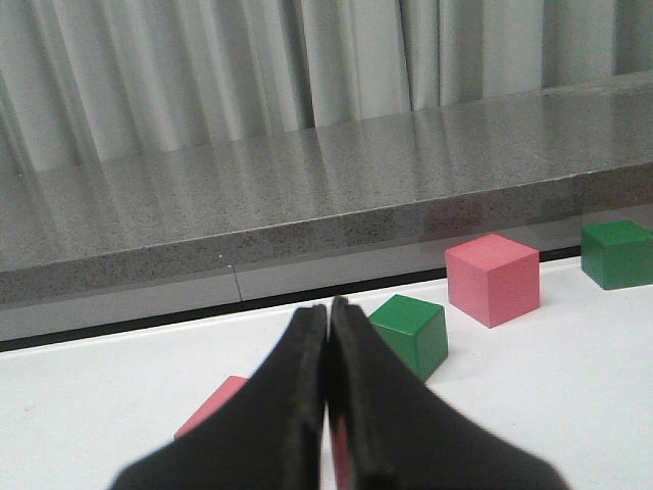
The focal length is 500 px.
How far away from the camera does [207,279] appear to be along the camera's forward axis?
0.558 m

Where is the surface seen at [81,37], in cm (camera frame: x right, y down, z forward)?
(-50.6, -38.0, 103.6)

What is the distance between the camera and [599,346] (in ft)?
1.363

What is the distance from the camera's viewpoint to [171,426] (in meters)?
0.411

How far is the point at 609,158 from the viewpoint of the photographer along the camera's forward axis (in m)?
0.553

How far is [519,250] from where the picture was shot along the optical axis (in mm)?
466

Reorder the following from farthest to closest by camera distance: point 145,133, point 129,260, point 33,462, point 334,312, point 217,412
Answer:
point 145,133
point 129,260
point 33,462
point 334,312
point 217,412

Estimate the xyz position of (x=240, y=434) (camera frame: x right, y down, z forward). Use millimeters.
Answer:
(-12, 28, 67)

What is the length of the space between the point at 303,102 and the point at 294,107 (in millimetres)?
32

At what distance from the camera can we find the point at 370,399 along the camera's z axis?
3.01 inches

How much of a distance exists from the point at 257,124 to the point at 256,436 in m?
1.112

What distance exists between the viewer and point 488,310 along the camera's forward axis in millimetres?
459

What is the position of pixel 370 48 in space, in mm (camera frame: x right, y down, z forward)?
(92, -370, 1068)

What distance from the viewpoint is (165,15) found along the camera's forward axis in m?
1.050

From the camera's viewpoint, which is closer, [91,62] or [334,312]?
[334,312]

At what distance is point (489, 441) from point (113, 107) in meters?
1.181

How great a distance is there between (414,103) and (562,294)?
2.326ft

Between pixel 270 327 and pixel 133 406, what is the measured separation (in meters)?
0.149

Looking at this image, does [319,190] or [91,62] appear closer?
[319,190]

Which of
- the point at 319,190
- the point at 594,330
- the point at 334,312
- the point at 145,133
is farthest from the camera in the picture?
the point at 145,133

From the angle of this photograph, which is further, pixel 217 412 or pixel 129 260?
pixel 129 260

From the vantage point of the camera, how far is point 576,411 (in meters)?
0.355
